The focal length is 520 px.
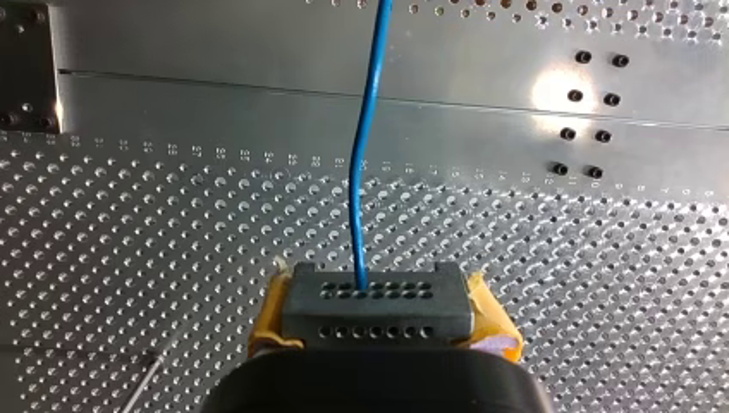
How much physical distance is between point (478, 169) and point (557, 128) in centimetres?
7.2

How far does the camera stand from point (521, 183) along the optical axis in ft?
1.459

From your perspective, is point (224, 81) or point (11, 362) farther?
point (11, 362)

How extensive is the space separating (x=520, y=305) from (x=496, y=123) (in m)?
0.171

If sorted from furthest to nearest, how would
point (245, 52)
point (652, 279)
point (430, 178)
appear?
1. point (652, 279)
2. point (430, 178)
3. point (245, 52)

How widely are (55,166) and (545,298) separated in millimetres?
445

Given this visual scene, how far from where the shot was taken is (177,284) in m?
0.475

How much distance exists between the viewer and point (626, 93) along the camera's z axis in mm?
421

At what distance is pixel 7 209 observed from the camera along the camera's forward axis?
0.448 meters

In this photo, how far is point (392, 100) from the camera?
422 mm

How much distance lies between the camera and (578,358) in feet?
1.636

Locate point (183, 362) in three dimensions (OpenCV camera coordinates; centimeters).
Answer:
(-17.6, 13.5, 49.7)

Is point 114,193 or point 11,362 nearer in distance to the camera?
point 114,193

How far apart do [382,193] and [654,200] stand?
0.772 feet

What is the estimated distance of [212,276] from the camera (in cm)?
47.3

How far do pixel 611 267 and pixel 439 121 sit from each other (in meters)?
0.209

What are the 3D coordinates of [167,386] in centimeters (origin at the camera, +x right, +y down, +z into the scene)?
(-19.4, 16.1, 50.6)

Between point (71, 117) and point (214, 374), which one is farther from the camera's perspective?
point (214, 374)

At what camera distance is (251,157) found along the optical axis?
1.432ft

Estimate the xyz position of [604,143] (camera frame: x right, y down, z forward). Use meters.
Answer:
(0.198, -0.064, 0.434)

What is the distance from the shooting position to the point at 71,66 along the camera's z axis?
0.413 meters

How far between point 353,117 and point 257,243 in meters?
0.140

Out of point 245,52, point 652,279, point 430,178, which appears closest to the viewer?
point 245,52
